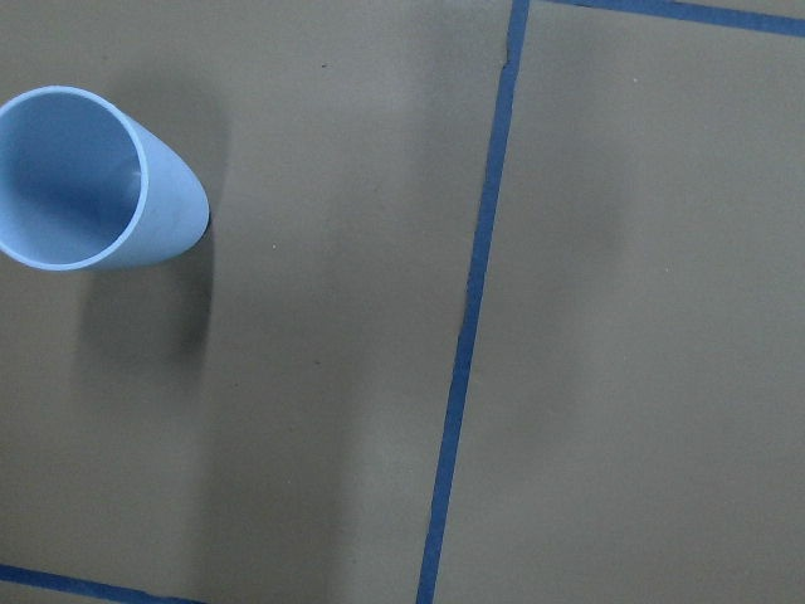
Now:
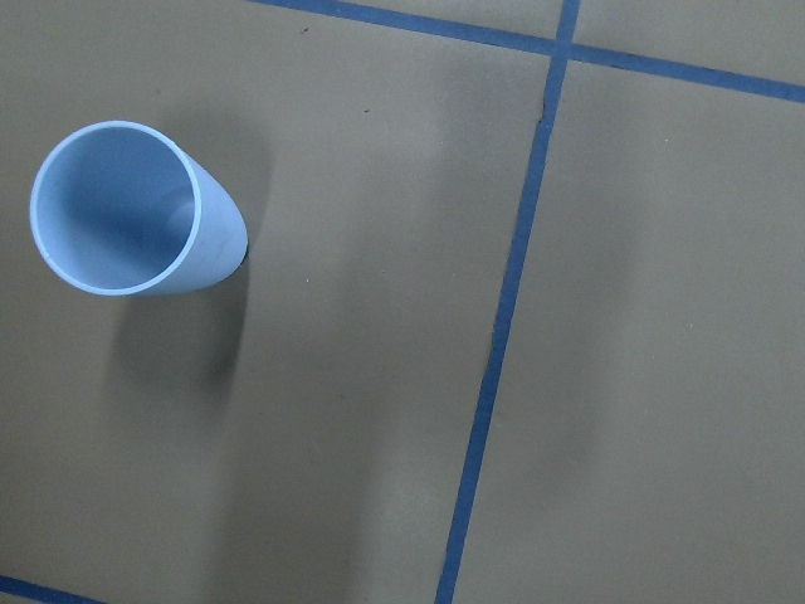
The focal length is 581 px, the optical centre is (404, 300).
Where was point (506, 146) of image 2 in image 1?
[471, 95]
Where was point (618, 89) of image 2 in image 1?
[584, 29]
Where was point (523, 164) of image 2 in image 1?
[490, 112]
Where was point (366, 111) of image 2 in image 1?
[324, 65]
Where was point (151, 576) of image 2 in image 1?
[138, 553]
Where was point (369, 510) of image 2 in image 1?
[351, 473]
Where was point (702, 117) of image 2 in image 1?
[671, 54]
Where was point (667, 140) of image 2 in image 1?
[636, 80]
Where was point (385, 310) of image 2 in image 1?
[356, 272]
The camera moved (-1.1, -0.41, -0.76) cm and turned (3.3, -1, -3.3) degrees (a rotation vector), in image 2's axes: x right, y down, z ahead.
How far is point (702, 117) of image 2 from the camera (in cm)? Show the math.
Match in image 1: (671, 54)
Lens distortion: small
Corrected for the turn = (671, 54) rotated by (-3.3, 1, 3.3) degrees = (690, 106)
Shift in x = 690 − 702 = -12 px
Pixels from centre = 690 − 404 = 286 px
Depth = (focal length × move right − pixels from centre × move ahead) ÷ shift = (581 × (-1.1) − 286 × (-0.76)) ÷ (-12) = (-639.1 − (-217.36)) ÷ (-12) = -421.74 ÷ (-12) = 35.1 cm
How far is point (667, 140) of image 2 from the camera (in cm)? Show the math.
Match in image 1: (636, 80)
Lens distortion: small
Corrected for the turn = (636, 80) rotated by (-3.3, 1, 3.3) degrees = (654, 130)
Shift in x = 654 − 667 = -13 px
Pixels from centre = 654 − 404 = 250 px
Depth = (focal length × move right − pixels from centre × move ahead) ÷ shift = (581 × (-1.1) − 250 × (-0.76)) ÷ (-13) = (-639.1 − (-190)) ÷ (-13) = -449.1 ÷ (-13) = 34.5 cm
